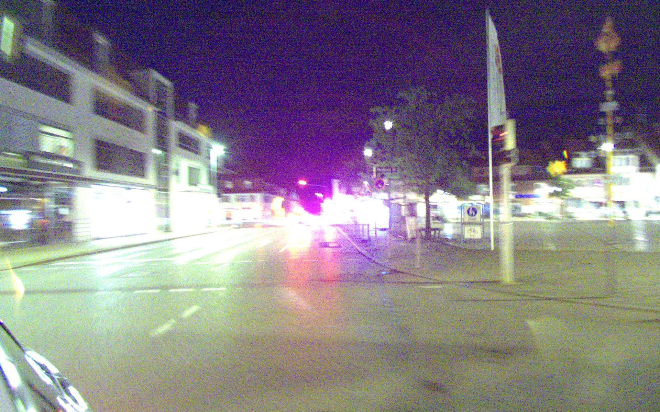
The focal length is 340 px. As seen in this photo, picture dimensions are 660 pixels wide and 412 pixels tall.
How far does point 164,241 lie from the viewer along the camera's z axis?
22148mm

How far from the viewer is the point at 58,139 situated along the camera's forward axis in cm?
1919

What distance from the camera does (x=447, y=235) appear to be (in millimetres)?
17771

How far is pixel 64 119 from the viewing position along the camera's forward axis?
1947 cm

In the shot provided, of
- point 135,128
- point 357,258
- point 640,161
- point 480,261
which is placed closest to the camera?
point 480,261

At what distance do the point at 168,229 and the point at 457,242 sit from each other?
26.4 metres

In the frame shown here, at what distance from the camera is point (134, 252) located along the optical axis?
1557cm

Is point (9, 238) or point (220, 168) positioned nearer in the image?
point (9, 238)

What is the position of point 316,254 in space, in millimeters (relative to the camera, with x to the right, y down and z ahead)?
(-309, 1710, 12086)

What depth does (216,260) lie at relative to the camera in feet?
37.2

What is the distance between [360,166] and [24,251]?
118ft

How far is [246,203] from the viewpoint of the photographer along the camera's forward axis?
70.6 m

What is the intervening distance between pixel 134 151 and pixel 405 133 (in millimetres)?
21985

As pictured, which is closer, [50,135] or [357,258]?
[357,258]

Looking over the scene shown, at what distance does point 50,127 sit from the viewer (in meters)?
21.5

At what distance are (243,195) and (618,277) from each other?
6799 cm

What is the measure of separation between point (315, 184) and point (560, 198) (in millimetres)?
36182

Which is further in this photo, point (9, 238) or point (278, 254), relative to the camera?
point (9, 238)

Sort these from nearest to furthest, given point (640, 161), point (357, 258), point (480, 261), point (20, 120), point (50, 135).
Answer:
1. point (480, 261)
2. point (357, 258)
3. point (20, 120)
4. point (50, 135)
5. point (640, 161)

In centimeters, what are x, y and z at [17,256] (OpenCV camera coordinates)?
(-1221, 201, 1361)

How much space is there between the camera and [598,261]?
8.11 meters

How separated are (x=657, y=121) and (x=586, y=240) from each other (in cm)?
5995

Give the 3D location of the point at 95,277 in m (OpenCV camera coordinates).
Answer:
(-5.78, 1.78, 8.66)
